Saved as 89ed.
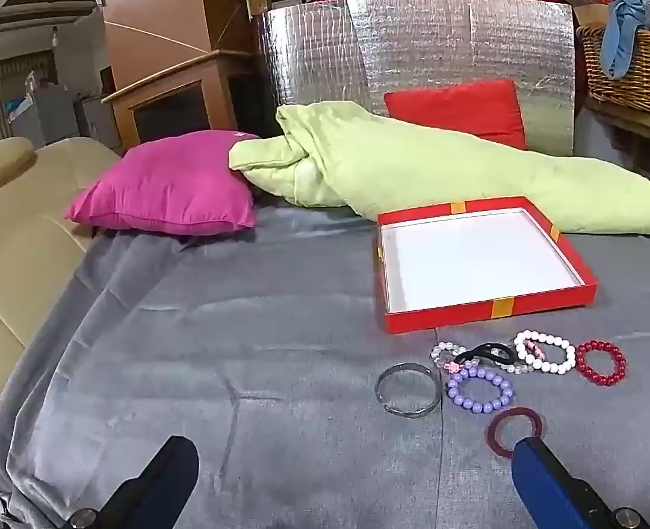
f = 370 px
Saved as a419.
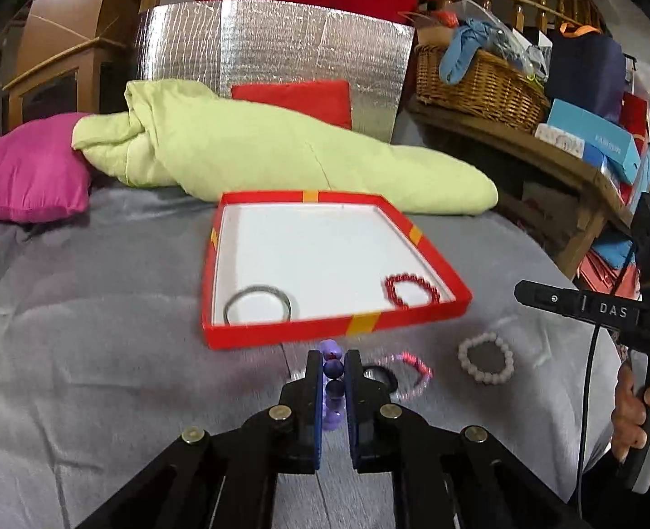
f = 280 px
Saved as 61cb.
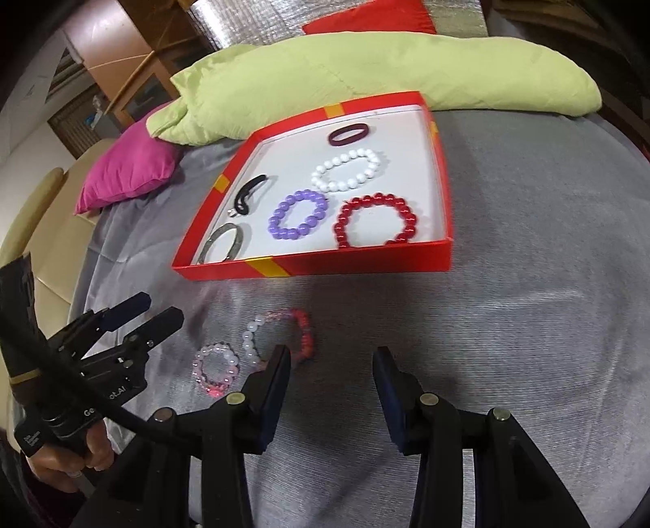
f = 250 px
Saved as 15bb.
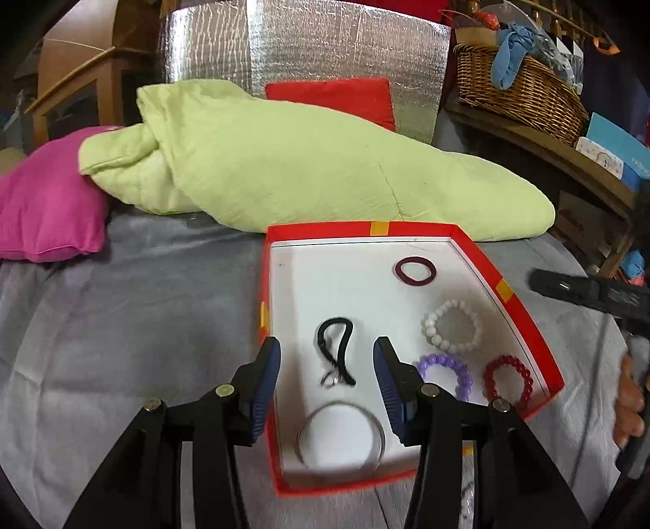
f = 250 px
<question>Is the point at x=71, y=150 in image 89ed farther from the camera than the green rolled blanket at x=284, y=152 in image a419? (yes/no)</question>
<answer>Yes</answer>
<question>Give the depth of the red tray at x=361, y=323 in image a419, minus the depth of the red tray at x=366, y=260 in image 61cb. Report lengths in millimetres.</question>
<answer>86 mm</answer>
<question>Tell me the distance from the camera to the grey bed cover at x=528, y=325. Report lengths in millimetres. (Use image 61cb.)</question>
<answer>Approximately 110 mm</answer>
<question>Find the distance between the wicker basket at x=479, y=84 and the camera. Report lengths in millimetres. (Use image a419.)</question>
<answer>Approximately 592 mm</answer>
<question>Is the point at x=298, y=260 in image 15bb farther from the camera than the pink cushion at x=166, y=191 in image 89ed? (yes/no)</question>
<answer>No</answer>
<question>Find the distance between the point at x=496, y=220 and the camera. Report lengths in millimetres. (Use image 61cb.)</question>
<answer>Approximately 150 mm</answer>
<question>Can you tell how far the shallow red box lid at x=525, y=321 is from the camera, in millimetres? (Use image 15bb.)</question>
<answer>Approximately 205 mm</answer>
